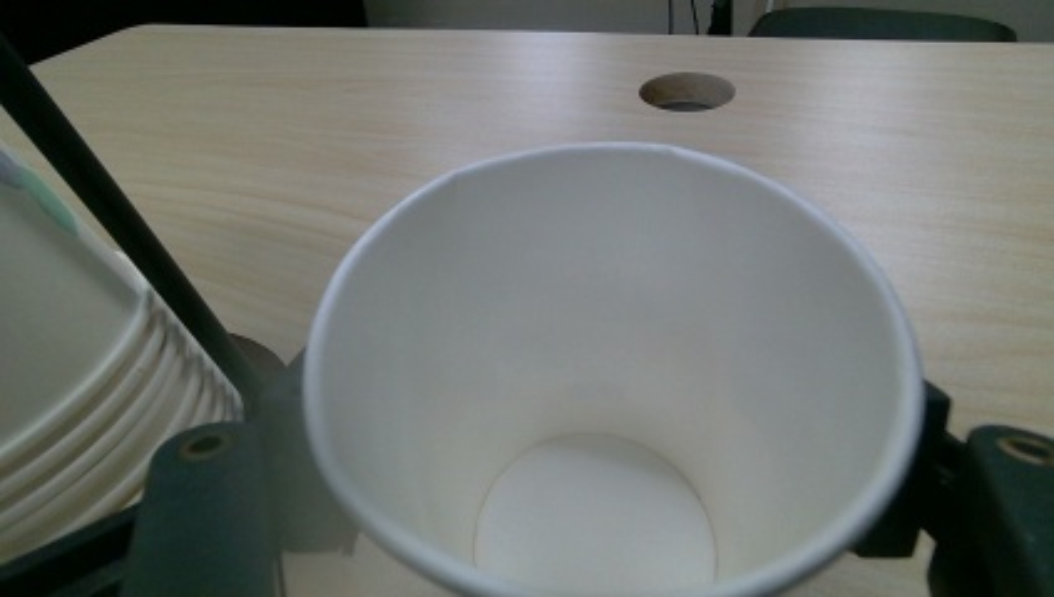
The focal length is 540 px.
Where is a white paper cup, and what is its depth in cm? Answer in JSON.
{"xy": [612, 376], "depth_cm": 10.6}
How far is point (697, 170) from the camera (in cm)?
7.6
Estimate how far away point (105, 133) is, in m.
0.33
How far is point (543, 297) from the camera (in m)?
0.09
